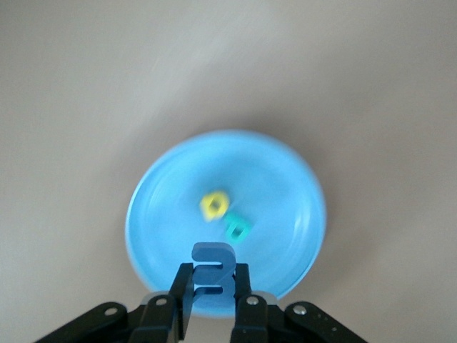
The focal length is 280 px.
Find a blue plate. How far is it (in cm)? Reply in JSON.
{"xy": [272, 189], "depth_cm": 28.7}
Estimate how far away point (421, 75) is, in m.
0.278
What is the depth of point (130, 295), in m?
0.311
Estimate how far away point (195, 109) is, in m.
0.267
